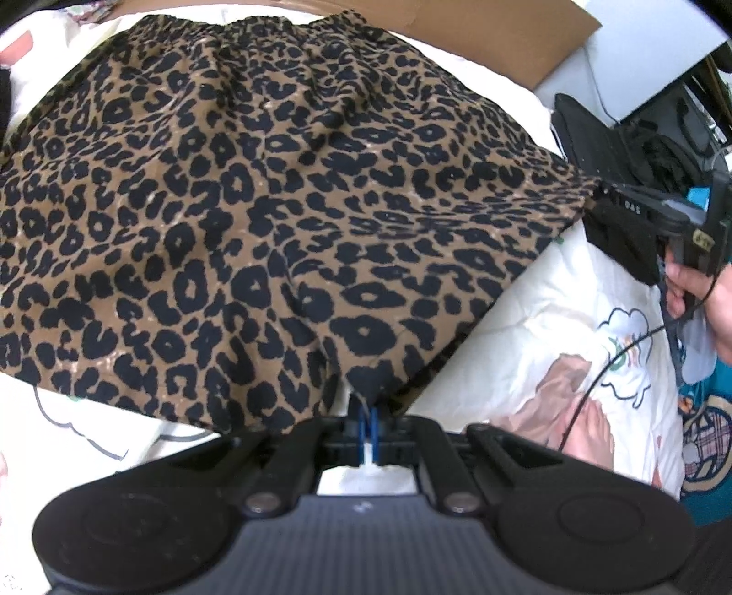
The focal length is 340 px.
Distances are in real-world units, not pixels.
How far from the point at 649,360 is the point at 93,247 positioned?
645mm

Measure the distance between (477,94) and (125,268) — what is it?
0.387 m

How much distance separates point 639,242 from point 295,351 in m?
0.482

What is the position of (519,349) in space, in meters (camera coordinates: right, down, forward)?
(0.132, 0.016, 0.261)

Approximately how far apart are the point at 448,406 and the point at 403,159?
0.627ft

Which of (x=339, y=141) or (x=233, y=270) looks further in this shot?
(x=339, y=141)

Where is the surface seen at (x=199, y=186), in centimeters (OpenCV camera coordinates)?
(-10.8, -9.6, 19.3)

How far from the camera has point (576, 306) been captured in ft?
0.981

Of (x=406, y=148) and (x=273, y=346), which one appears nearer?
(x=273, y=346)

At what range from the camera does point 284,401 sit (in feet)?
0.612

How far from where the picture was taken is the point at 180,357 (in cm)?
17.5

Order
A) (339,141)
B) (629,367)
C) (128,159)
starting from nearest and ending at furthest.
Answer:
(128,159), (339,141), (629,367)

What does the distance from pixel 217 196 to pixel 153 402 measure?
0.136 meters

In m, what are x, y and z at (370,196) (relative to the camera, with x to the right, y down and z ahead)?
(0.007, -0.099, 0.237)

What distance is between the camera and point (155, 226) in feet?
0.594

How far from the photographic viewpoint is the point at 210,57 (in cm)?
20.2

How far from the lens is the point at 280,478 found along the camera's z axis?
2.68 inches

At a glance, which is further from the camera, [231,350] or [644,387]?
[644,387]

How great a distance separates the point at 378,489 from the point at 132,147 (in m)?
0.295

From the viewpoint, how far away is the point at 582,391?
0.925 feet

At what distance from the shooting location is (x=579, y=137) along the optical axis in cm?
34.5

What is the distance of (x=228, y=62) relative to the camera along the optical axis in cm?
21.7

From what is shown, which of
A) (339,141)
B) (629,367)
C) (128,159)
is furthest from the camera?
(629,367)
